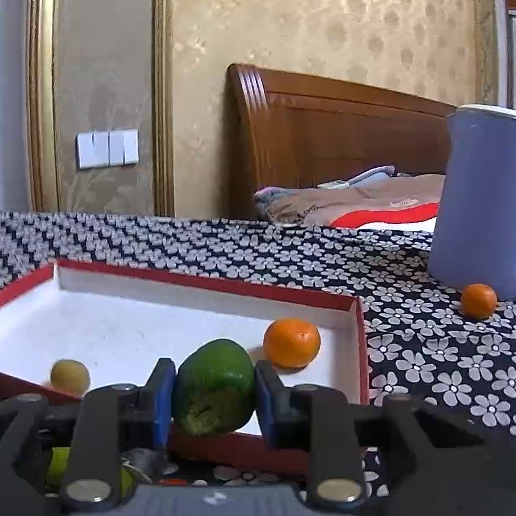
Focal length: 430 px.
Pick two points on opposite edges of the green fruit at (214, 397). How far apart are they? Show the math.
Actual size ≈ 3.2 cm
Edge pixels: (214, 340), (214, 436)
Apparent size = 436 - 340 = 96 px
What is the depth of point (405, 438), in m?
0.069
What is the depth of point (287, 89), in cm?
137.8
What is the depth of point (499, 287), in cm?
44.6
